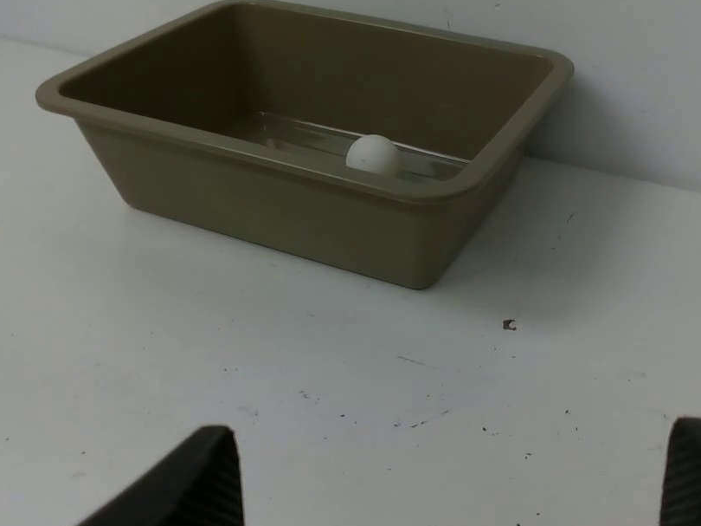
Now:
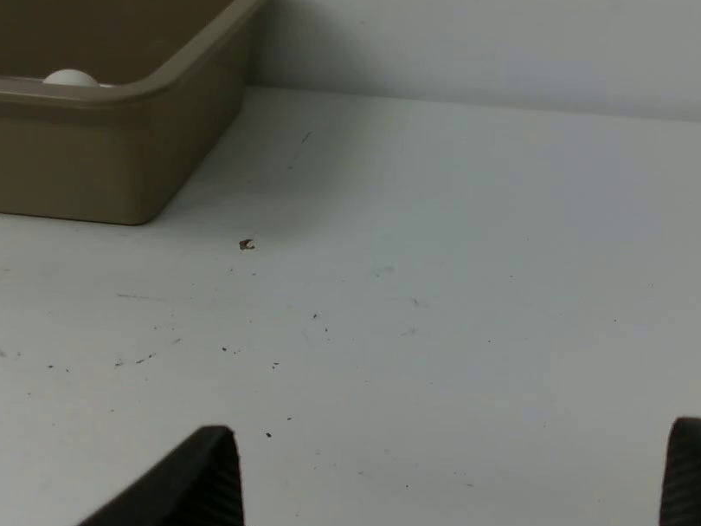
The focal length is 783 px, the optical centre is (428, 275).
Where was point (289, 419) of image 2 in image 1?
[535, 513]
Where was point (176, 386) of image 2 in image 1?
[440, 457]
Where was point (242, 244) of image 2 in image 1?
[505, 324]
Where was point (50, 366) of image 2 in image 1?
[341, 415]
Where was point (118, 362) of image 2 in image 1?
[394, 423]
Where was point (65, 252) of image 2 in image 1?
[358, 307]
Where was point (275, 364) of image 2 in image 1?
[527, 454]
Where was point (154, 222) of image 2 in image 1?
[431, 288]
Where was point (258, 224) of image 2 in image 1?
[520, 306]
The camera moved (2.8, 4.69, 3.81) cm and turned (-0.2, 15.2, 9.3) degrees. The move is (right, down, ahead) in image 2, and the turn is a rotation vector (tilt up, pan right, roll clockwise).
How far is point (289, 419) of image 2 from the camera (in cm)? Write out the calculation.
Match in image 1: (535, 513)
Lens distortion: small
Corrected for the turn = (535, 513) rotated by (0.2, -15.2, -9.3) degrees = (364, 505)
Parallax in y = 505 - 419 = 86 px
Pixels from centre = 505 - 275 = 230 px
Depth = (focal length * move down - pixels from centre * move ahead) / parallax = (783 * 4.69 - 230 * 3.81) / 86 = (3672.27 - 876.3) / 86 = 2795.97 / 86 = 32.5 cm
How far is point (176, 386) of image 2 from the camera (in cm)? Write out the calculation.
Match in image 1: (440, 457)
Lens distortion: small
Corrected for the turn = (440, 457) rotated by (0.2, -15.2, -9.3) degrees = (260, 472)
Parallax in y = 472 - 386 = 86 px
Pixels from centre = 472 - 275 = 197 px
Depth = (focal length * move down - pixels from centre * move ahead) / parallax = (783 * 4.69 - 197 * 3.81) / 86 = (3672.27 - 750.57) / 86 = 2921.7 / 86 = 34.0 cm
